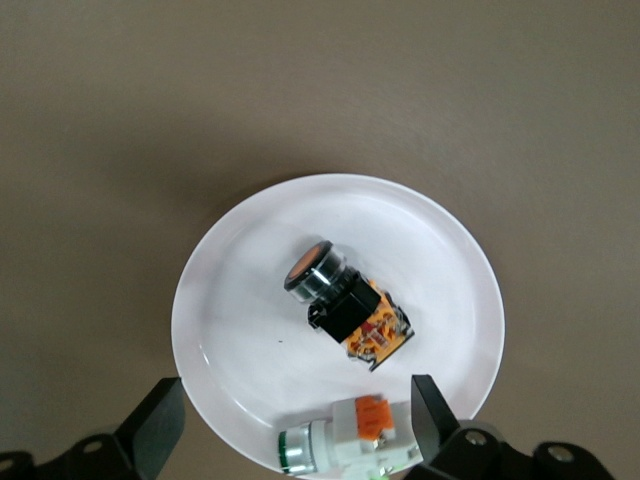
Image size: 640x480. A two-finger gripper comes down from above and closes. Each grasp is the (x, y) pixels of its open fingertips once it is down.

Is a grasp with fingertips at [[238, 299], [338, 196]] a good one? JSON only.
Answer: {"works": false, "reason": "slips"}

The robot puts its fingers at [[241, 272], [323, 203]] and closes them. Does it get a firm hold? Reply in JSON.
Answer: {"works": false, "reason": "misses"}

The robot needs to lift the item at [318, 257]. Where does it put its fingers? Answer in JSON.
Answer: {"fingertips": [[308, 334], [384, 264]]}

